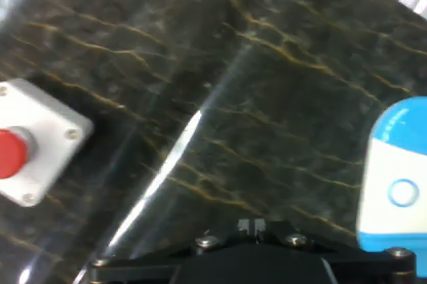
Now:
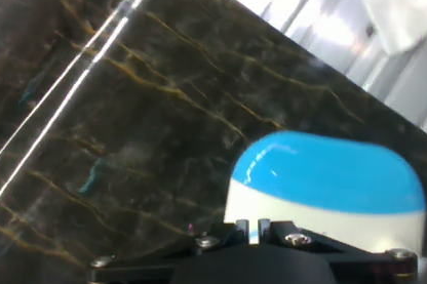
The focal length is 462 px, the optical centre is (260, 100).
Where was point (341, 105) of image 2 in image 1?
out of view
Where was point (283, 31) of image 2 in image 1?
[413, 8]
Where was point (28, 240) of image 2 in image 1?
[212, 194]
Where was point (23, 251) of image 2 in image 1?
[212, 202]
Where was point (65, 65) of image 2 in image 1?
[233, 51]
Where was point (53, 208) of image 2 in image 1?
[233, 168]
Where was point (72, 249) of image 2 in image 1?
[249, 198]
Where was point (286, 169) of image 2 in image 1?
[422, 129]
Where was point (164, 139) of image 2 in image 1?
[316, 108]
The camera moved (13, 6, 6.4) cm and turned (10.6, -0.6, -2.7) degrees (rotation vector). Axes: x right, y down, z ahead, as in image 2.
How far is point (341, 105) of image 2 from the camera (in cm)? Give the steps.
Same point in image 1: out of view, so can't triangulate
Estimated depth ≈ 37.8 cm
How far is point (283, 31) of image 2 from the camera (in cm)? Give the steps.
Same point in image 1: (413, 8)
Lens distortion: small
Corrected for the turn = (413, 8) rotated by (-10.6, 0.6, 2.7) degrees = (418, 102)
Shift in x = 418 − 283 = 135 px
Pixels from centre = 418 − 260 = 158 px
Depth = (focal length × move right − pixels from centre × move ahead) ÷ shift = (462 × 13 − 158 × 6.4) ÷ 135 = (6006 − 1011.2) ÷ 135 = 4994.8 ÷ 135 = 37.0 cm
